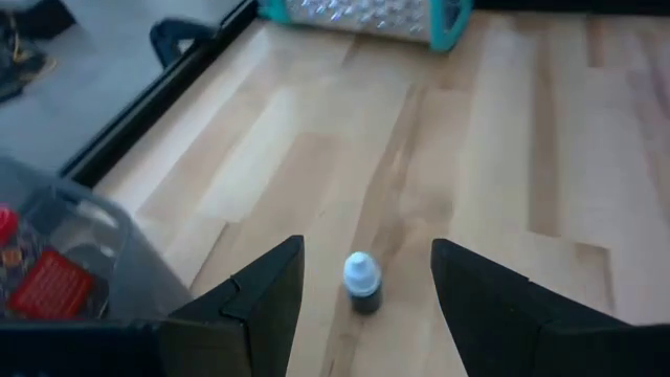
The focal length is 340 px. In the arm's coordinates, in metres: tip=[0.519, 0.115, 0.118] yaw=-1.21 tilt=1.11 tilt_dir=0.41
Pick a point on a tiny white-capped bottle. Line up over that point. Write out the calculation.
Tiny white-capped bottle: at (362, 283)
Where the gripper would land: (376, 350)
Gap right in the picture: about -0.005 m
Gap up in the picture: about 0.018 m
Picture right, in the arm's axes = (cos(yaw), sin(yaw)) = (cos(-1.21), sin(-1.21)) = (0.353, -0.936)
Picture up, in the arm's axes = (-sin(yaw), cos(yaw)) = (0.936, 0.353)
Move = gap right * picture right + gap up * picture up = -0.005 * (0.353, -0.936) + 0.018 * (0.936, 0.353) = (0.015, 0.011) m
Goal = tip + move = (0.519, 0.115) + (0.015, 0.011) = (0.534, 0.126) m
Distance to move = sqrt(0.015^2 + 0.011^2) = 0.019 m
Lined up before the move (within 0.02 m)? 0.019 < 0.02, so yes
